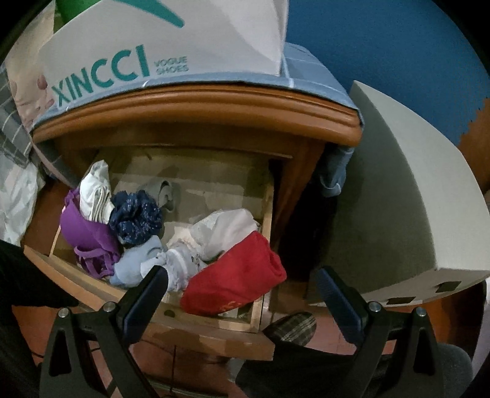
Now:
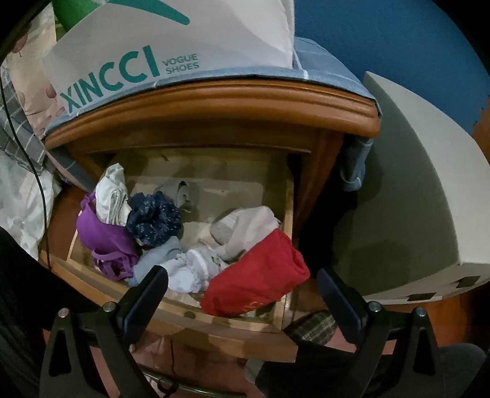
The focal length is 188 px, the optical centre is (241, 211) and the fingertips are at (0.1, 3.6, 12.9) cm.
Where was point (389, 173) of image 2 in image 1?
[370, 179]
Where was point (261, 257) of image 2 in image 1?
[239, 259]
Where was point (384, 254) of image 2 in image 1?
[364, 257]
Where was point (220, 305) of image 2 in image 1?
[199, 304]
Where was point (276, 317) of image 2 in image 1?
[254, 317]
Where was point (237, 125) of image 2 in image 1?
[221, 129]
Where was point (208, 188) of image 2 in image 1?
[190, 189]
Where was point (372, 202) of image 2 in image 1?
[352, 207]
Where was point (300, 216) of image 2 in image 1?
[279, 220]
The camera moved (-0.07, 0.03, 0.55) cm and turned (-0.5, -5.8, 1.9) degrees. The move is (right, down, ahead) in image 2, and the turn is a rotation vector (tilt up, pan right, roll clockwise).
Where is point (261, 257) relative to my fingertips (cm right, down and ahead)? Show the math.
Match in image 1: (239, 259)
Lens distortion: small
Without the rotation = (239, 259) rotated by (0.5, 5.8, -1.9) degrees = (260, 257)
Parallax in x = 260 - 261 = -1 px, too small to triangulate
Estimated depth ≈ 17.5 cm
Right of the camera = (x - centre x) × depth / focal length = (261 - 241) × 17.5 / 188 = 1.9 cm
Down from the camera = (y - centre y) × depth / focal length = (257 - 211) × 17.5 / 188 = 4.3 cm
Offset = (right, down, depth) - fingertips = (1.9, 4.3, 17.5) - (0.1, 3.6, 12.9) = (1.8, 0.7, 4.6) cm
Is that point where the fingertips would close? no
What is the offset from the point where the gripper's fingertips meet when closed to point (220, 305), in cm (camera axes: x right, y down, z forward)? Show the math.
Match in image 1: (199, 304)
Lens distortion: too large to triangulate
Estimated depth ≈ 18.8 cm
Right of the camera ≈ -2.3 cm
Down from the camera ≈ 10.3 cm
Offset = (right, down, depth) - fingertips = (-2.3, 10.3, 18.8) - (0.1, 3.6, 12.9) = (-2.4, 6.7, 5.9) cm
Is that point where the fingertips would close? no
